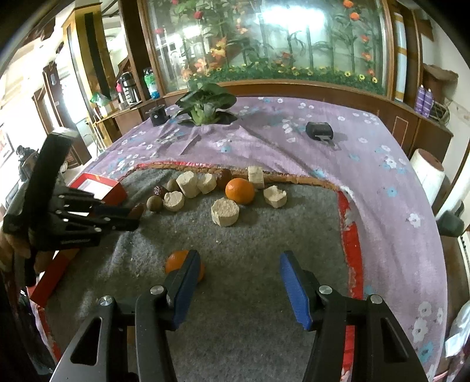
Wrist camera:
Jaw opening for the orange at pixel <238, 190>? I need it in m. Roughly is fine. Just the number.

0.03

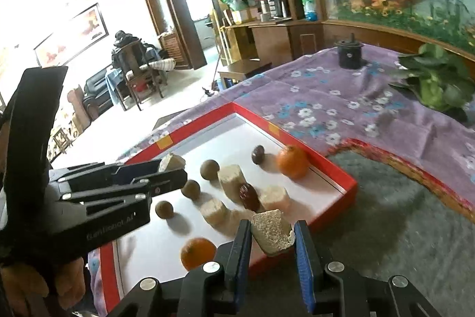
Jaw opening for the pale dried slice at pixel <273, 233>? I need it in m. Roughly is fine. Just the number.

0.02

